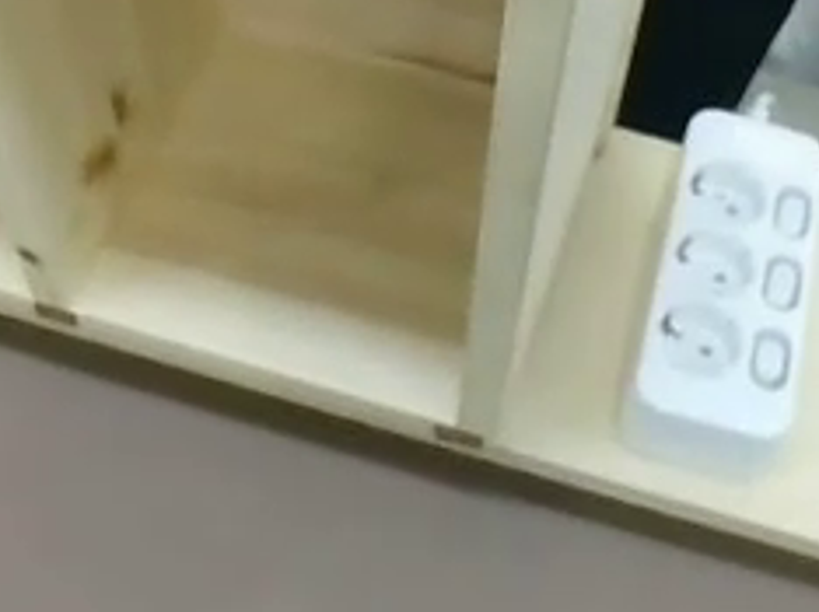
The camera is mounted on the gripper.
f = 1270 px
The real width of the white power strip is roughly 2.7 inches.
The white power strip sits 20.4 inches from the camera.
